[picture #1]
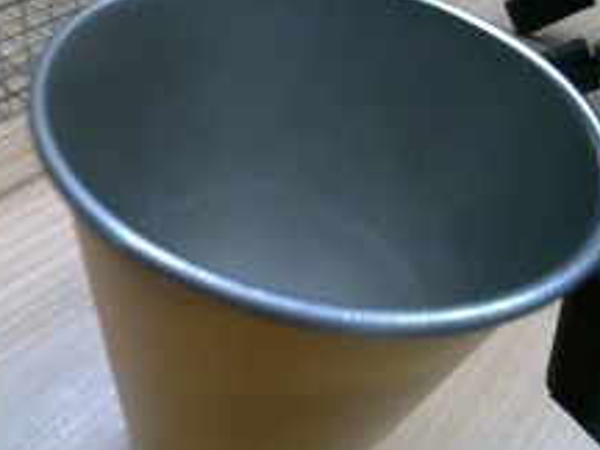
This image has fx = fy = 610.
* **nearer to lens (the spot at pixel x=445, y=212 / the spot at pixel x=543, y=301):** spot at pixel x=543, y=301
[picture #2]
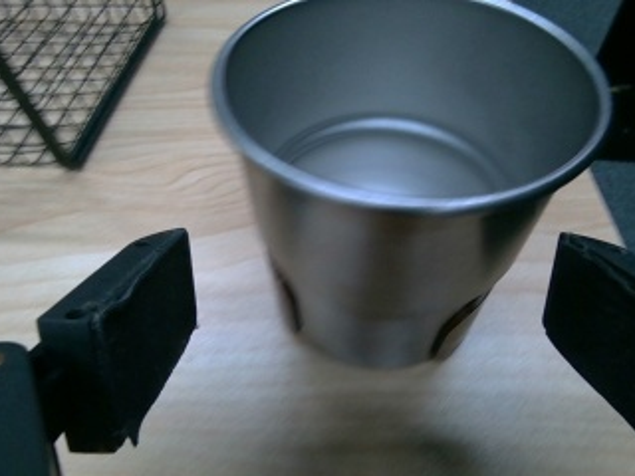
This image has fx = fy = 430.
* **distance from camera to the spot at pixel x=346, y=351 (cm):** 12.6
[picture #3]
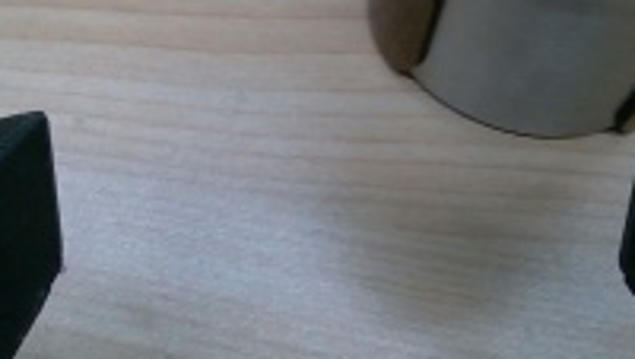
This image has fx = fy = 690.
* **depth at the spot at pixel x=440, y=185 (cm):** 13.7
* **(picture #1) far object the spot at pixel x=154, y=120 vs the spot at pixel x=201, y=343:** spot at pixel x=154, y=120
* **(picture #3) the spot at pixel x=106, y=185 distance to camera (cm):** 13.0
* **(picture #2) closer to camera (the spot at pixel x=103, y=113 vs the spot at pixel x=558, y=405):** spot at pixel x=558, y=405
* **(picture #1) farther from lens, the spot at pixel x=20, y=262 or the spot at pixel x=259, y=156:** spot at pixel x=20, y=262
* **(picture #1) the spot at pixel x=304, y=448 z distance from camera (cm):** 9.5
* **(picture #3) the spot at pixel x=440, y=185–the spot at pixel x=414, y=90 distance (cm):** 2.3
